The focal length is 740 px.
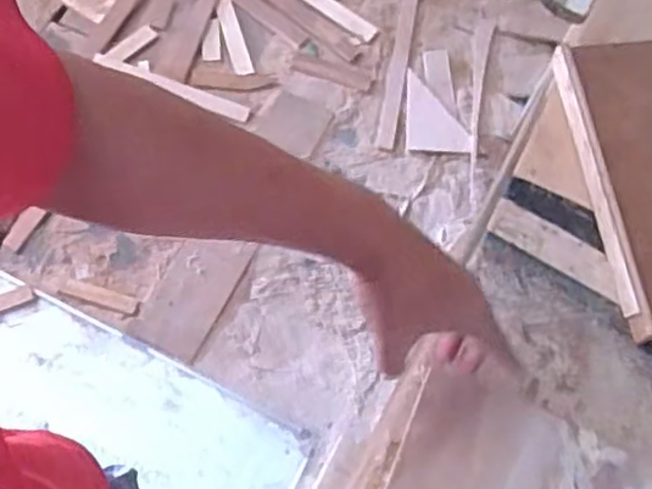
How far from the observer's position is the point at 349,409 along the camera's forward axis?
1375 mm

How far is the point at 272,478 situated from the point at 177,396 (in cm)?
23.3

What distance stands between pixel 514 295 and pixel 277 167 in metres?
0.307

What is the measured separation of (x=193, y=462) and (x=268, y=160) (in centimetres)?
102.3

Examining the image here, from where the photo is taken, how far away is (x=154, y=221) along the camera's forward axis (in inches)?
16.58

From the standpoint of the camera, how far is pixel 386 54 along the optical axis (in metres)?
1.685

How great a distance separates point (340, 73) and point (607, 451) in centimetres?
124.5

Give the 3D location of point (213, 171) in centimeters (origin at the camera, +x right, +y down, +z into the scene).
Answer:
(-6.5, -4.2, 42.4)

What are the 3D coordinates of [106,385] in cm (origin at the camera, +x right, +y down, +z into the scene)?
(-41.6, 26.8, 137.6)

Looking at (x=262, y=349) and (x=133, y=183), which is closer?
(x=133, y=183)

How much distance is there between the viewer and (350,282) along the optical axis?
4.937 ft

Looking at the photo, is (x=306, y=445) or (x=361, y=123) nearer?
(x=306, y=445)

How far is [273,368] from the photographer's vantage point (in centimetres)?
140.9

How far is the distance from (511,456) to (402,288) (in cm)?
15.7

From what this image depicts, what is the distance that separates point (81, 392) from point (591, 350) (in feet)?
3.344

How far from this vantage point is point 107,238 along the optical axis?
4.794 ft

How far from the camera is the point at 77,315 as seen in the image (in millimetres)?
1413

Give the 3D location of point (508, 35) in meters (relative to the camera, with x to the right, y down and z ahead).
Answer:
(0.420, -0.481, 1.733)

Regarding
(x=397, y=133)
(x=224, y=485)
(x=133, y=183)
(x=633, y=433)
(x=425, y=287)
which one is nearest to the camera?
(x=133, y=183)

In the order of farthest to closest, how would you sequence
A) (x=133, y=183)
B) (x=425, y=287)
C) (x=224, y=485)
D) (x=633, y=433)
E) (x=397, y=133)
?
(x=397, y=133)
(x=224, y=485)
(x=633, y=433)
(x=425, y=287)
(x=133, y=183)

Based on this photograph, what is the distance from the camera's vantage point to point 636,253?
634 millimetres

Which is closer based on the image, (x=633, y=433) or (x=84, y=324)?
(x=633, y=433)

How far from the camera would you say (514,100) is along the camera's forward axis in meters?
1.634
